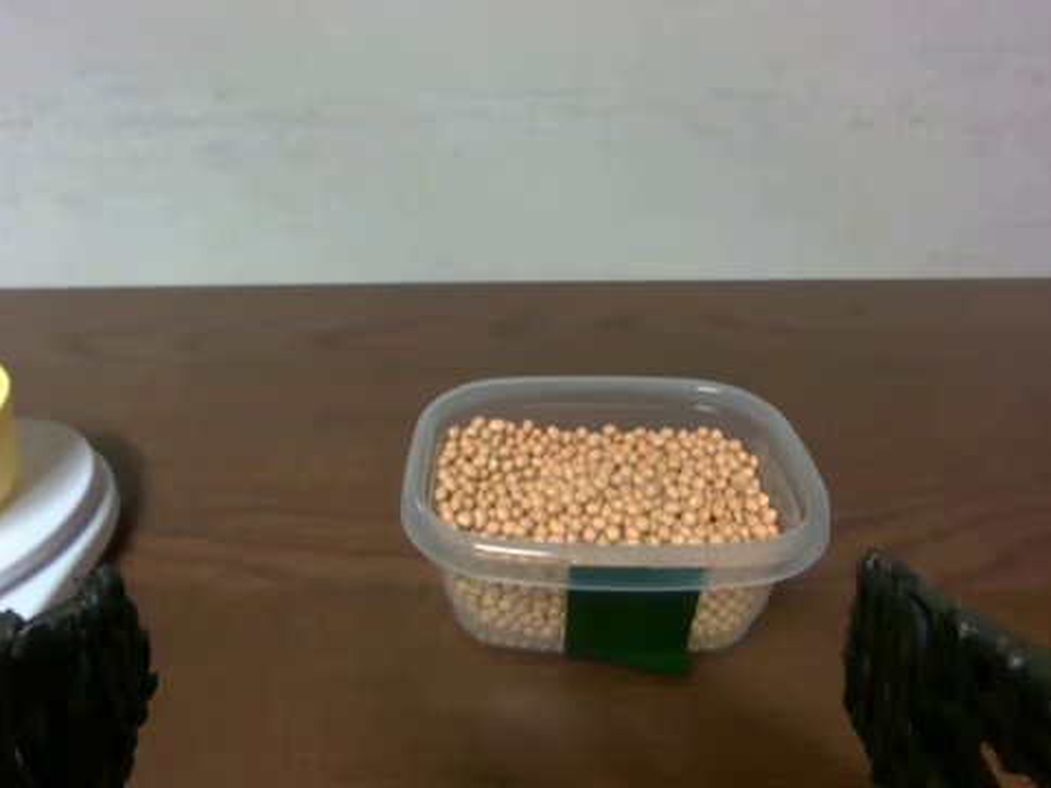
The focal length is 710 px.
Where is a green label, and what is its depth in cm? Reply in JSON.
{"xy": [633, 620], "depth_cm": 26.6}
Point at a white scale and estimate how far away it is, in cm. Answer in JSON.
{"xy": [31, 508], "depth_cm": 31.5}
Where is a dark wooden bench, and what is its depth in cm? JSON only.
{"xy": [226, 375], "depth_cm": 49.1}
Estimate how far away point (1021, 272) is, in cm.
62.2
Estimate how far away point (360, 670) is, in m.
0.284
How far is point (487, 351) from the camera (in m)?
0.510
